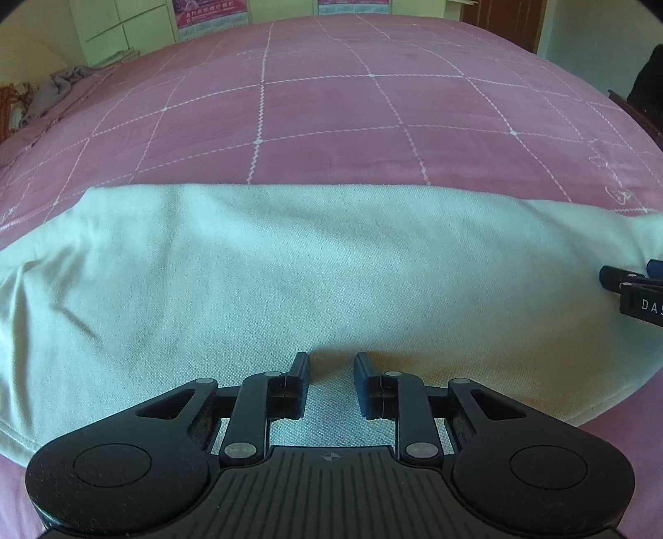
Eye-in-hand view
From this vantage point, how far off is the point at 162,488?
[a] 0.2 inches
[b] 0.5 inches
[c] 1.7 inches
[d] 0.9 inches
c
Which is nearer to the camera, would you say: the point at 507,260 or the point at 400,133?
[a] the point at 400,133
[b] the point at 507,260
b
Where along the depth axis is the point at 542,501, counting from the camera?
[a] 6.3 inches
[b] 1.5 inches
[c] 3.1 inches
b
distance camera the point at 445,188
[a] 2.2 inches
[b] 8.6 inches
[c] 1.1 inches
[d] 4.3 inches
b
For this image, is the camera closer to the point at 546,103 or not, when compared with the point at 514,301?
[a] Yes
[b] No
b
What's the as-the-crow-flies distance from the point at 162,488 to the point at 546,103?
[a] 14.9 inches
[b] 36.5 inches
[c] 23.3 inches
c
